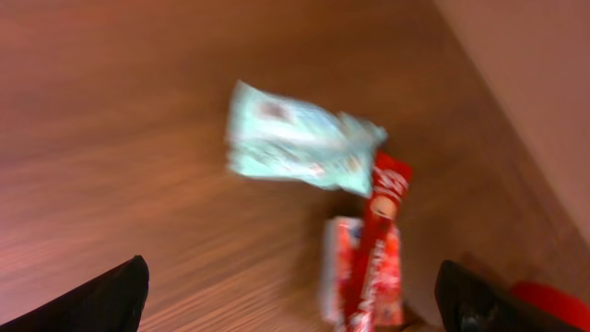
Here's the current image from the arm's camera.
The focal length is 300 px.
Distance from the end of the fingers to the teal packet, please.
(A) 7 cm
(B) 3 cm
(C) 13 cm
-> (C)
